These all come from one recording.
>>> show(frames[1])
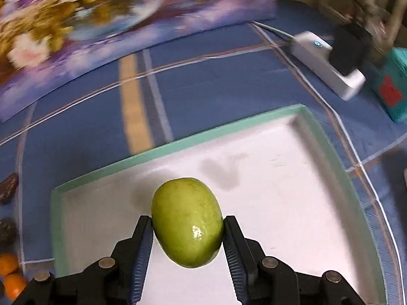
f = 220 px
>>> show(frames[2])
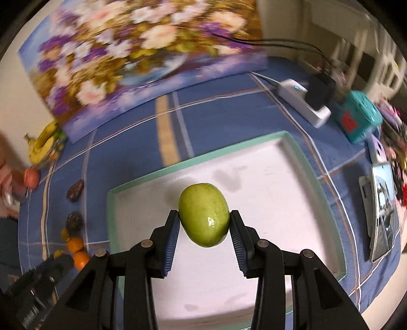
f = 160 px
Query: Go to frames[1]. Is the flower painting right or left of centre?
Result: left
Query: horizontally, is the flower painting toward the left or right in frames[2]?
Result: left
